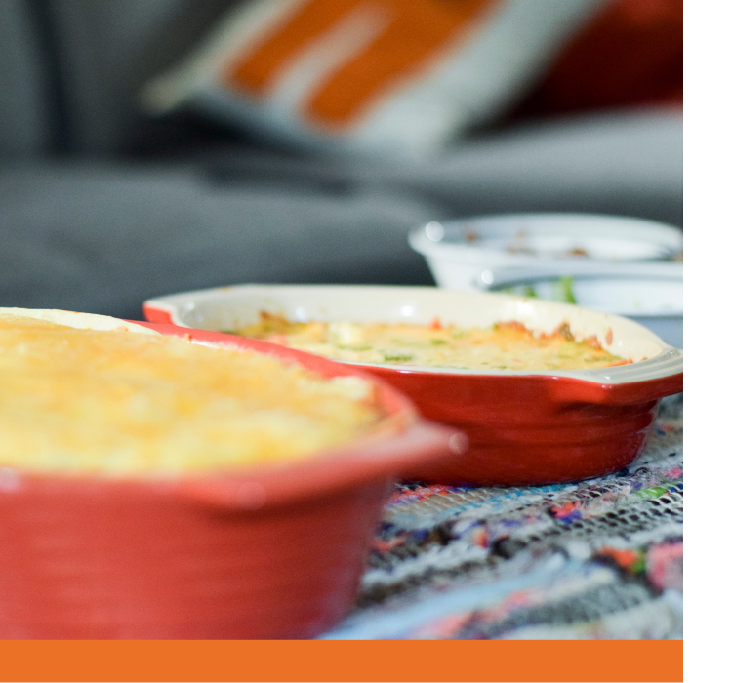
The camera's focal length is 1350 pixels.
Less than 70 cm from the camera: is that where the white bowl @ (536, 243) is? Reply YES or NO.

NO

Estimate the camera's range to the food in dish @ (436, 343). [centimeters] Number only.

77.0

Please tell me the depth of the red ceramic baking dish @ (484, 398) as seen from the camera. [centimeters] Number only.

65.3

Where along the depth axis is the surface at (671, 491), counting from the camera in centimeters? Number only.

66.4

